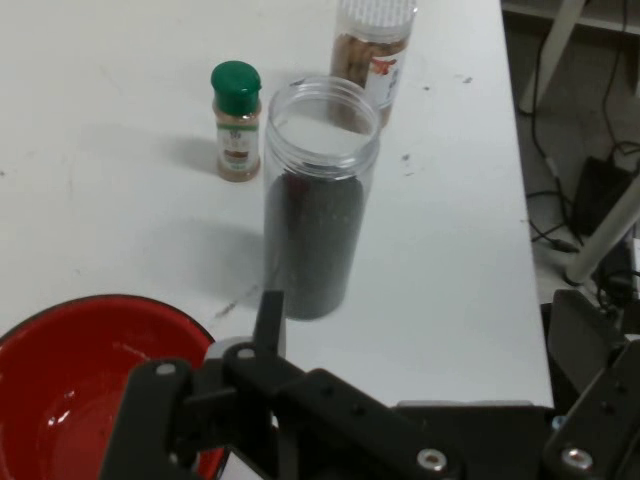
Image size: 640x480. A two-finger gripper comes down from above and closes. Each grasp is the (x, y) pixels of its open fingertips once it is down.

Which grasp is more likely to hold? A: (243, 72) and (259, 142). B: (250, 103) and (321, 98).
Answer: A

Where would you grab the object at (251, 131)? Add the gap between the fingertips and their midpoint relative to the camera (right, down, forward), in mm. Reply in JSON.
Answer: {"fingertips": [[198, 107], [274, 107]], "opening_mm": 58, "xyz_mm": [-65, -102, 469]}

